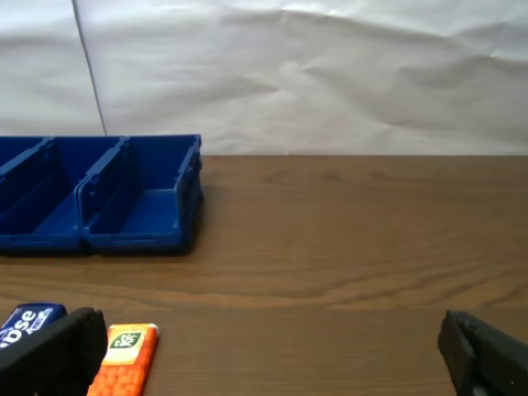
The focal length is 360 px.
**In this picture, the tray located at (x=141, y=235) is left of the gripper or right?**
Left

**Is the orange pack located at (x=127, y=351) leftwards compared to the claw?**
Yep

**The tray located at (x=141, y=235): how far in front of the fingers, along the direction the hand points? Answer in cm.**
22.7 centimetres

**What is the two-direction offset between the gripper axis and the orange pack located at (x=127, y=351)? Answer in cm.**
Left 11.2 centimetres and down 14.9 centimetres

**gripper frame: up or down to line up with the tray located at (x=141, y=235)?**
Down

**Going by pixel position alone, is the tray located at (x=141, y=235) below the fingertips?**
Nope

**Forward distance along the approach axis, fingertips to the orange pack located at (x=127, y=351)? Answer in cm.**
10.5 centimetres

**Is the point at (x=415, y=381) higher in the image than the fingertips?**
Nope

